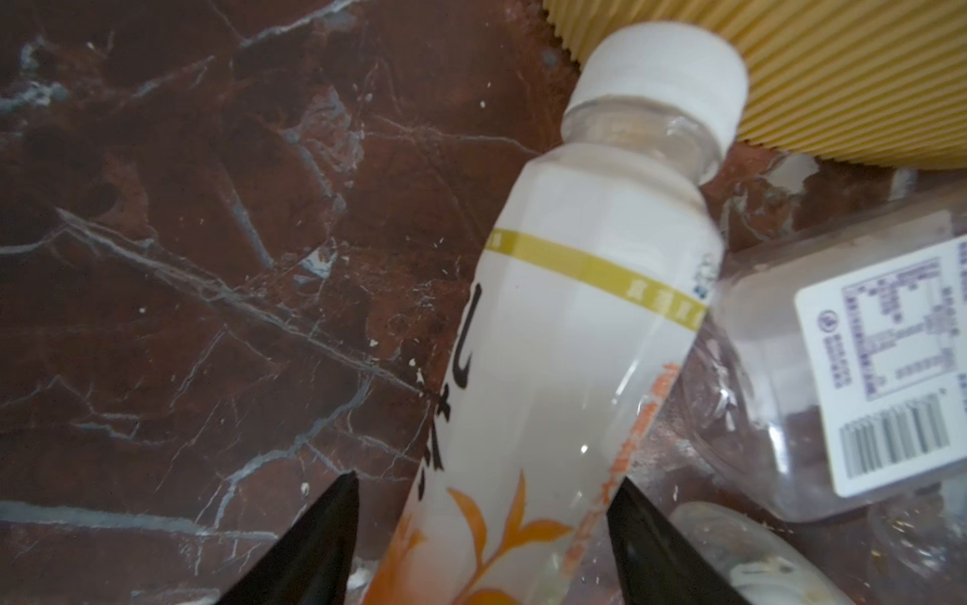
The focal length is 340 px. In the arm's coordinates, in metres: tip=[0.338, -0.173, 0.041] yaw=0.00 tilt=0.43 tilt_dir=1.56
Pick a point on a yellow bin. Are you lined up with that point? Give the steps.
Yellow bin: pixel (857, 68)
Where the gripper would land: (478, 497)
Offset right in the image ≈ 0.084 m
Offset up in the image ≈ 0.099 m
Image right, in the arm's axes = (cos(yaw), sin(yaw)) = (cos(0.00), sin(0.00)) = (1.000, 0.000)
Image up, in the arm's axes = (-sin(yaw), cos(yaw)) = (0.000, 1.000)
Move = offset right × image right + offset up × image up = 0.084 × (1.000, 0.000) + 0.099 × (0.000, 1.000) = (0.084, 0.099) m
Target = tip + move = (0.338, -0.173) + (0.084, 0.099) = (0.422, -0.074) m
Length of the move = √(0.084² + 0.099²) = 0.130 m
Lined up (within 0.02 m)? 0.130 ≥ 0.02, so no
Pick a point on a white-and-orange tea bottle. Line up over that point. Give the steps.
White-and-orange tea bottle: pixel (599, 265)
Where the gripper would land: (478, 497)
Offset right in the image ≈ 0.023 m
Offset up in the image ≈ 0.058 m
Image right, in the arm's axes = (cos(yaw), sin(yaw)) = (cos(0.00), sin(0.00)) = (1.000, 0.000)
Image up, in the arm's axes = (-sin(yaw), cos(yaw)) = (0.000, 1.000)
Move = offset right × image right + offset up × image up = 0.023 × (1.000, 0.000) + 0.058 × (0.000, 1.000) = (0.023, 0.058) m
Target = tip + move = (0.338, -0.173) + (0.023, 0.058) = (0.361, -0.115) m
Length of the move = √(0.023² + 0.058²) = 0.062 m
Lined up already (within 0.02 m)? 0.062 ≥ 0.02, so no
